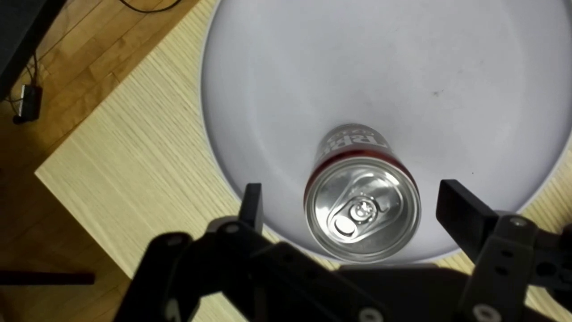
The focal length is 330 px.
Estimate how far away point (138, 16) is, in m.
0.993
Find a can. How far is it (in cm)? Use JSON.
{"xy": [362, 202], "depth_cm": 15.5}
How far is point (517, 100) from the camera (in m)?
0.232
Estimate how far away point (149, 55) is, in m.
0.264
